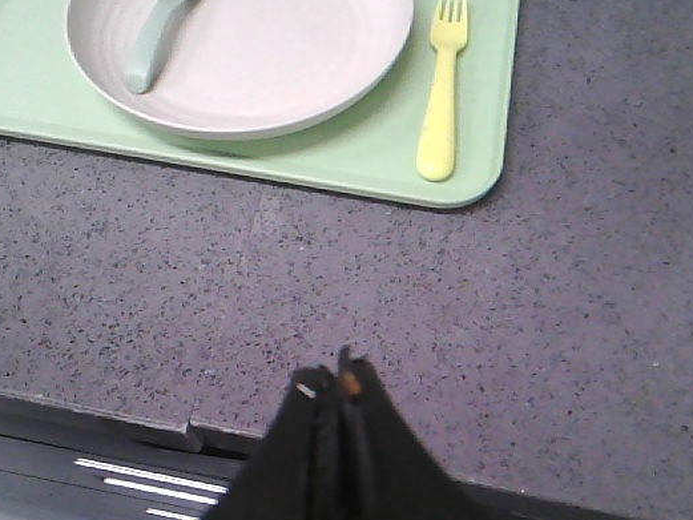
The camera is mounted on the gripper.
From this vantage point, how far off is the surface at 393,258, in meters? About 0.362 metres.
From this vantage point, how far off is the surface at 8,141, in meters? About 0.399 metres.
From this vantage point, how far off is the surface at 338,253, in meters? About 0.363 metres.
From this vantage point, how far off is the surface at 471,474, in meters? About 0.306 metres.
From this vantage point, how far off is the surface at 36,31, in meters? About 0.444 metres.
